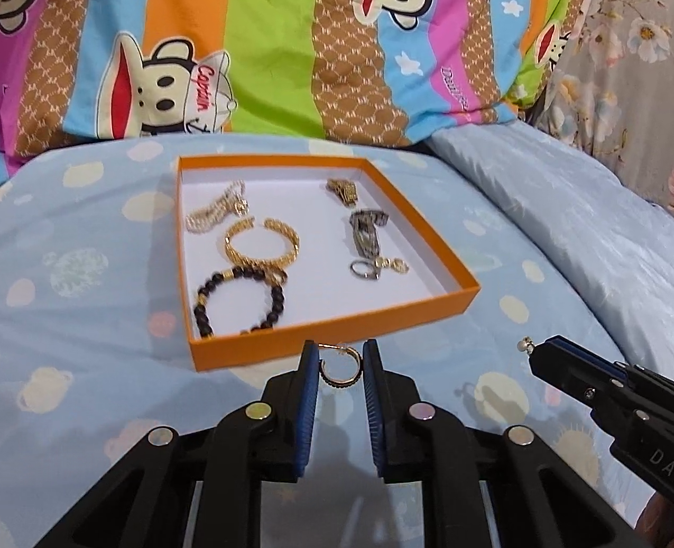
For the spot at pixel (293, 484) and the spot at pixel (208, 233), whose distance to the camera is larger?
The spot at pixel (208, 233)
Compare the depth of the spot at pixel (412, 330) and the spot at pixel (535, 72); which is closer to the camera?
The spot at pixel (412, 330)
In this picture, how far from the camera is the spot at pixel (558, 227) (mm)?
368mm
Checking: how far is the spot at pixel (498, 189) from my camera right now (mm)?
416mm
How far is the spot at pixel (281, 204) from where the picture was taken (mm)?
298mm
